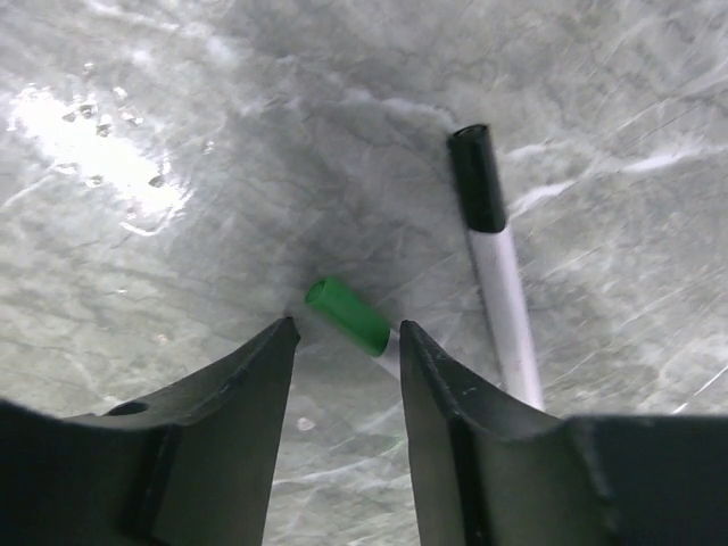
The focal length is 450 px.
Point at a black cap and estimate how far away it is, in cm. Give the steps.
Location: (471, 147)
Endpoints: (457, 184), (497, 176)
Apparent size = √((497 - 457)² + (184 - 176)²) = 41 px
True size ≈ 1.2 cm
Distance = focal length · true size / apparent size = 450 · 1.2 / 41 = 13.2 cm
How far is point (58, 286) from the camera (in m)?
0.133
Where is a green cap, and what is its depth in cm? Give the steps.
Location: (330, 296)
Endpoints: (314, 285), (386, 343)
Apparent size = √((386 - 314)² + (343 - 285)²) = 92 px
True size ≈ 3.1 cm
Distance = focal length · true size / apparent size = 450 · 3.1 / 92 = 15.2 cm
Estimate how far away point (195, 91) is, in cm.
11.4
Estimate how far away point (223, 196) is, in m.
0.128
